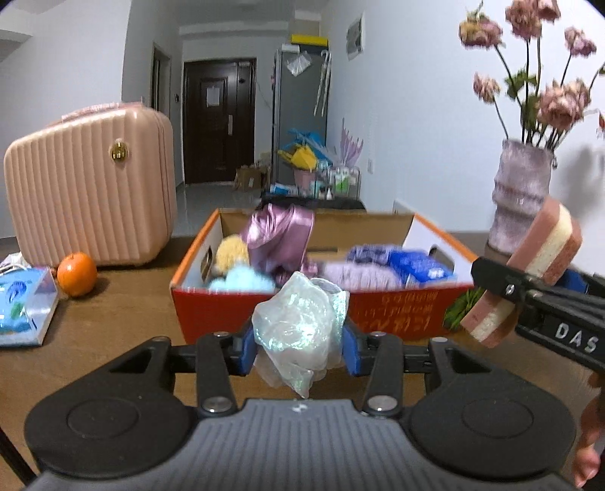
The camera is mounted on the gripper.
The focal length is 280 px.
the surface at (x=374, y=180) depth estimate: 1.74 m
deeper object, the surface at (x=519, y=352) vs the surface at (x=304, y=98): the surface at (x=304, y=98)
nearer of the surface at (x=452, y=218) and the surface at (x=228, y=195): the surface at (x=452, y=218)
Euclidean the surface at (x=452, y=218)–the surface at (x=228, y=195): 3.27 m
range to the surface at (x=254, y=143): 4.37 m
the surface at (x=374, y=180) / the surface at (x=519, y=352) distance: 1.63 m
